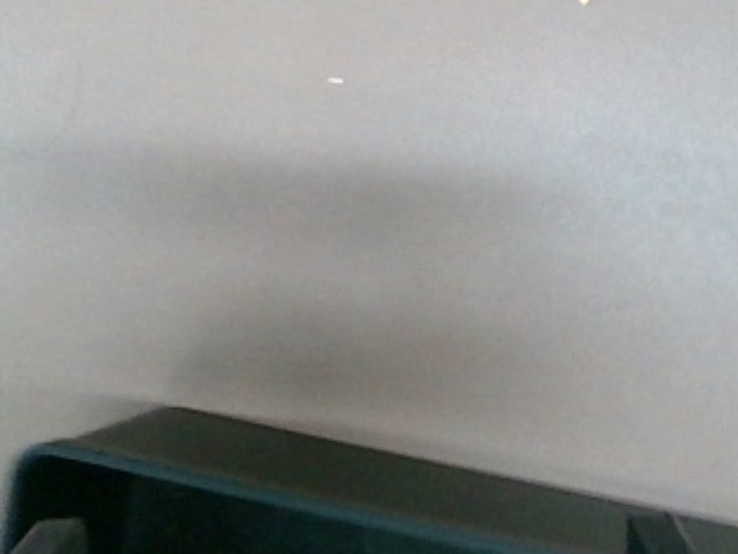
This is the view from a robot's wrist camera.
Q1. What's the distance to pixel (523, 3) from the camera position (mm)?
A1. 395 mm

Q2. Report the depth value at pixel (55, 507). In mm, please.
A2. 359 mm

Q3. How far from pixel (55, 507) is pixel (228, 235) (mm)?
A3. 135 mm

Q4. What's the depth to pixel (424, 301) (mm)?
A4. 411 mm

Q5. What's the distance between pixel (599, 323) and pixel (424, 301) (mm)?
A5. 77 mm

